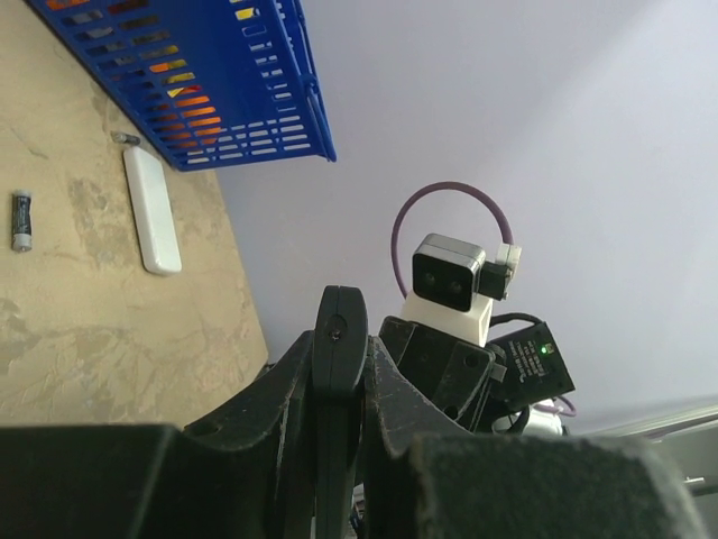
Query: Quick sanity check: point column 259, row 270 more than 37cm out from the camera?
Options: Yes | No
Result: Yes
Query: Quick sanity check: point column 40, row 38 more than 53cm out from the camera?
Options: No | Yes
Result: No
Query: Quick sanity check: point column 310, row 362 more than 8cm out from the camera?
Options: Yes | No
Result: Yes
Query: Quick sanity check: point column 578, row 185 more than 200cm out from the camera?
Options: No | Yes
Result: No
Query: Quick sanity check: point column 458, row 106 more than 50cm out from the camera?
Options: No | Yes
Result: Yes
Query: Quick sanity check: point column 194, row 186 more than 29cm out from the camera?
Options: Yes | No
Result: Yes
